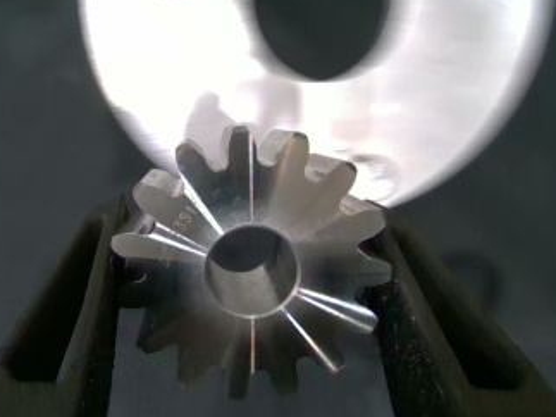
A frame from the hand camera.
Prompt: Is the separation between the larger gear near (284, 202) and the camera under 4cm? Write 1 for yes and 0 for no.
Response: 0

Prompt: What is the depth separation between the spot at pixel (252, 357) and the spot at pixel (0, 124), the farther of the two? Tell me briefly.
Response: About 7.2cm further away.

Prompt: Need depth of the spot at pixel (37, 314) from the camera. Tell me briefly.
Response: 8.0cm.

Prompt: what is distance of the spot at pixel (83, 128) to the camera
Tell me briefly.
Response: Around 17.6cm.

Prompt: how far away is the spot at pixel (107, 164) from the camera in this shot
Tell me briefly.
Response: Around 17.9cm.

Prompt: Please verify whether the lens is less than 40cm from the spot at pixel (30, 42). Write 1 for yes and 0 for no.
Response: 1

